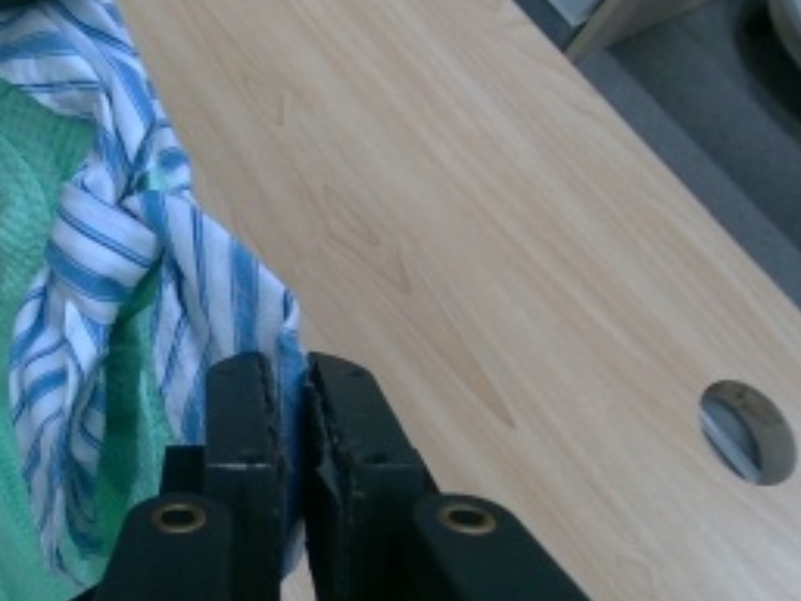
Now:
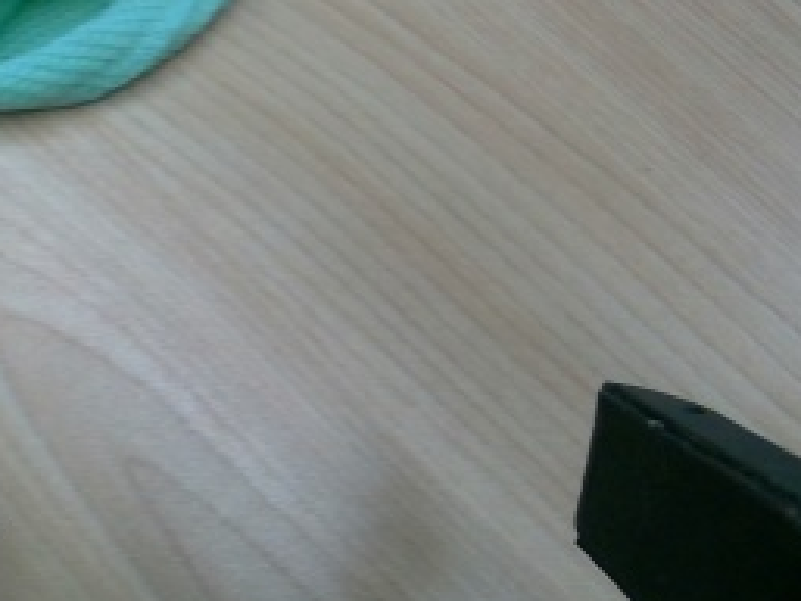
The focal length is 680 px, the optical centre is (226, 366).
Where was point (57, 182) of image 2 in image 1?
out of view
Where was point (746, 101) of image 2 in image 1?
out of view
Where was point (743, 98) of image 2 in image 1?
out of view
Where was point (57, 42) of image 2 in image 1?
out of view
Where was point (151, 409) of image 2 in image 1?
out of view
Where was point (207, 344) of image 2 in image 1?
out of view
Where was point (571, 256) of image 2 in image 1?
out of view
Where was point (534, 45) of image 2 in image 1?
out of view
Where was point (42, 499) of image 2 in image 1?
out of view
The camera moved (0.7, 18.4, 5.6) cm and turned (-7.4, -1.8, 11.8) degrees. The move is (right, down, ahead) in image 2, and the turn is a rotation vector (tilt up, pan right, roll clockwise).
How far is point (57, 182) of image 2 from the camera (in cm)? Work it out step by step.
Same point in image 1: out of view, so can't triangulate
Depth ≈ 14.3 cm
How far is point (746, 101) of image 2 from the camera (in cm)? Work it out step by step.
Same point in image 1: out of view, so can't triangulate
Depth ≈ 17.0 cm
